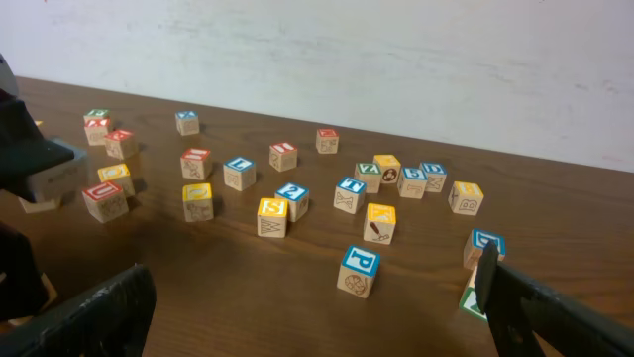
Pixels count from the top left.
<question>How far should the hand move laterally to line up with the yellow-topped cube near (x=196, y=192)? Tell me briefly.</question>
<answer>From here, 0.131 metres left.</answer>
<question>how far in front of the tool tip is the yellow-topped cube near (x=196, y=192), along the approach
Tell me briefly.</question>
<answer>I'd say 0.242 metres.</answer>
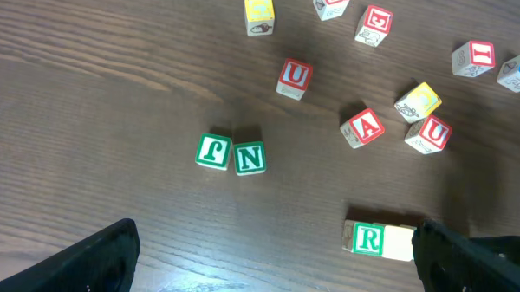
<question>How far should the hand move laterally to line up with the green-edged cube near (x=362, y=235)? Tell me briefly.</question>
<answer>From here, 0.087 metres right.</answer>
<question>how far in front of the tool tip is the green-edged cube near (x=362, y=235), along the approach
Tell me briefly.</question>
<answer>I'd say 0.130 metres.</answer>
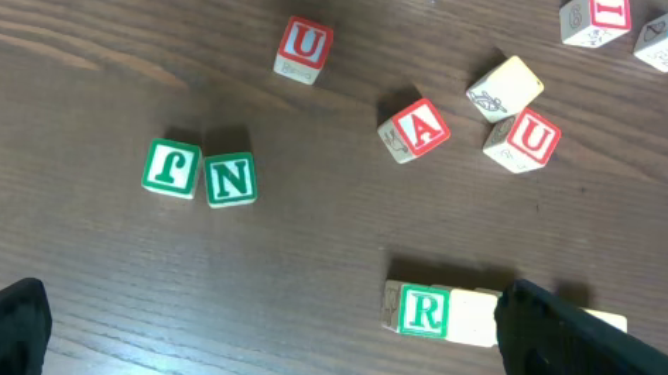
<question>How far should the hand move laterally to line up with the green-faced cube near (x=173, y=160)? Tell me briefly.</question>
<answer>From here, 0.056 metres left.</answer>
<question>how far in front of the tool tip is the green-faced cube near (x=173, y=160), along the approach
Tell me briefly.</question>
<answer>I'd say 0.170 metres.</answer>
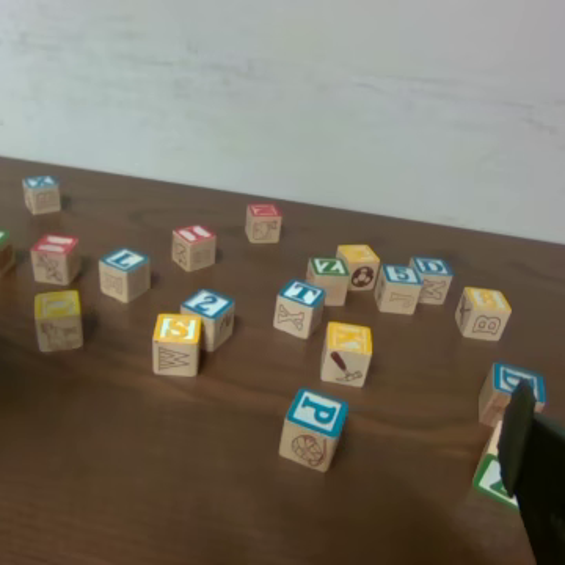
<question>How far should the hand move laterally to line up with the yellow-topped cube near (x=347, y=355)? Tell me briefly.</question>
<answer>From here, 0.068 metres right.</answer>
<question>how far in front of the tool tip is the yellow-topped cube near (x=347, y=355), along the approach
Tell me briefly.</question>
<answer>I'd say 0.218 metres.</answer>
